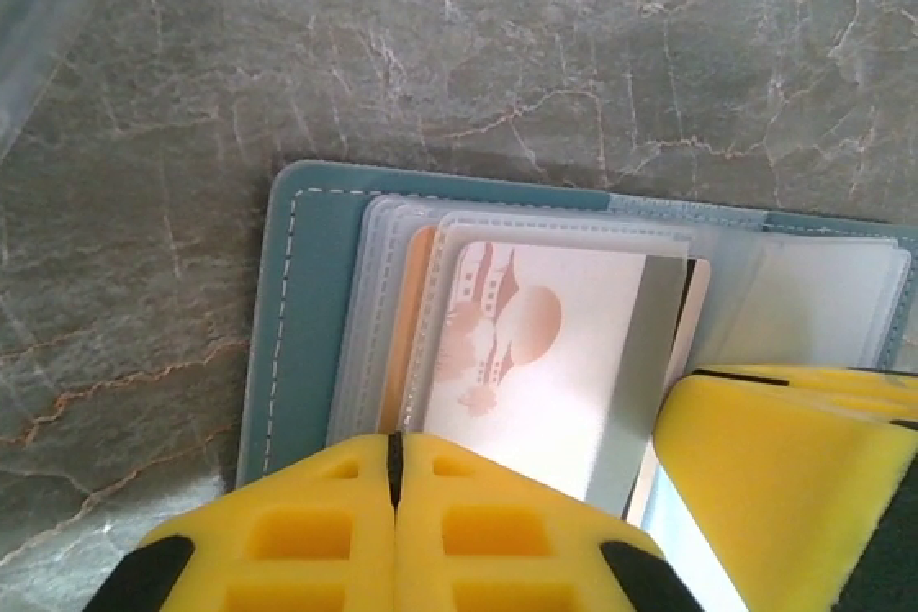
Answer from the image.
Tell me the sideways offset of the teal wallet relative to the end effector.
Left 11 mm.

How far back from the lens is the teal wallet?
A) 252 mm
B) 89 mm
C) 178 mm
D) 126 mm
B) 89 mm

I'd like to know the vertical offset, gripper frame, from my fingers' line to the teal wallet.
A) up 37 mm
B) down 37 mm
A) up 37 mm

